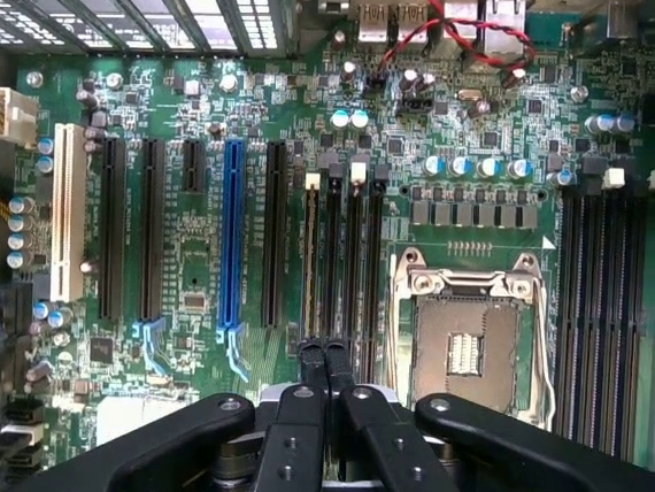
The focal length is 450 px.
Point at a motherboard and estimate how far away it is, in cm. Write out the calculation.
Position in the image: (220, 212)
Edge pixels: (9, 241), (601, 237)
Size in the image = √((601 - 9)² + (241 - 237)²) = 592 px
Real size ≈ 28.6 cm
Distance from the camera = focal length × real size / size in the image = 450 × 28.6 / 592 = 21.7 cm
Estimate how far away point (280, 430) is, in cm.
9.0
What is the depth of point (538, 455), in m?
0.082
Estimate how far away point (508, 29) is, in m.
0.177
